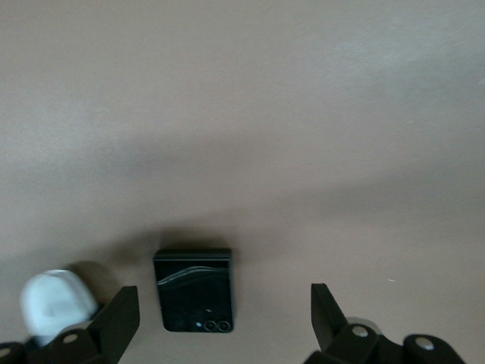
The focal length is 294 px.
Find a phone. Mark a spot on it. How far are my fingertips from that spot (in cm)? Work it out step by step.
Where the fingertips would meet: at (225, 290), depth ≈ 16.4 cm
Phone: at (193, 290), depth ≈ 26.1 cm
Ahead = object depth − fingertip depth = 26.1 − 16.4 = 9.7 cm
Right of the fingertips ≈ -3.5 cm
Down from the fingertips ≈ 3.6 cm
Distance = √(ahead² + right² + down²) = √(9.7² + (-3.5)² + 3.6²) = 10.9 cm
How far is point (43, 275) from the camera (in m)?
0.262
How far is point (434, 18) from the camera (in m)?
0.212
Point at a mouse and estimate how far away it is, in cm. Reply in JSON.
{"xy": [52, 302], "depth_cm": 25.7}
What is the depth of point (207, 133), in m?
0.247
